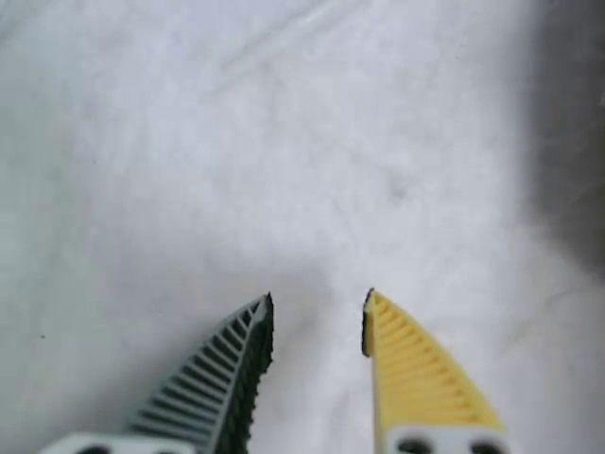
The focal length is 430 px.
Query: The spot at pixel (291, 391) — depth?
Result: 14.6 cm.
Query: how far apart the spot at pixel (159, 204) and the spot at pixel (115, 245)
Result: 2.1 cm.
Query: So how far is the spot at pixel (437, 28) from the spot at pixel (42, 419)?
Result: 19.9 cm.
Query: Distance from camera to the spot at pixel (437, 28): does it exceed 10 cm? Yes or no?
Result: Yes.
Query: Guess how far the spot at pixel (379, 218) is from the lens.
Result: 15.5 cm.
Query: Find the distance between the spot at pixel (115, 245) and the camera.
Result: 15.1 cm.
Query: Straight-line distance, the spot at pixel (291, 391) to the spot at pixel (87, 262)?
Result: 8.4 cm.
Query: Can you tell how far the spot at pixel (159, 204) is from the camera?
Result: 15.4 cm.
